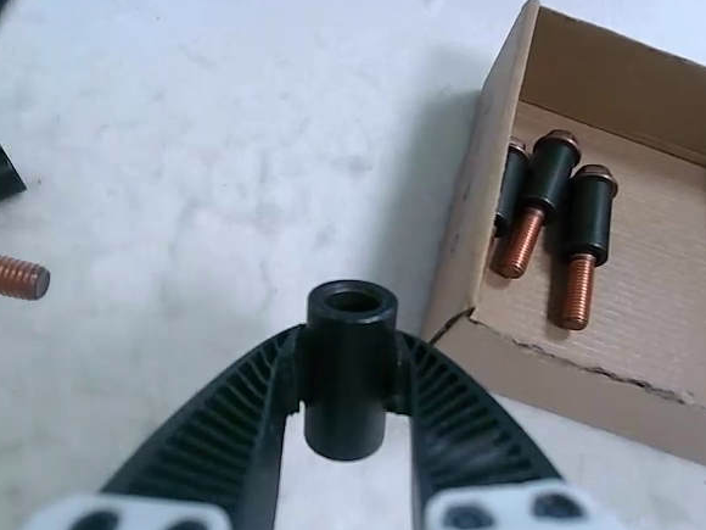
closest to lens, point x=662, y=466 or point x=590, y=79: Point x=662, y=466.
point x=450, y=353 or point x=627, y=106 in front: Point x=450, y=353.
range to point x=425, y=255: 21.6cm.
farther target (point x=96, y=506, point x=510, y=373): Point x=510, y=373.
direct distance point x=425, y=255–point x=627, y=106: 12.0cm.
line length point x=590, y=79 to point x=510, y=373: 14.6cm.
point x=96, y=506 to point x=662, y=466 dist: 18.5cm.
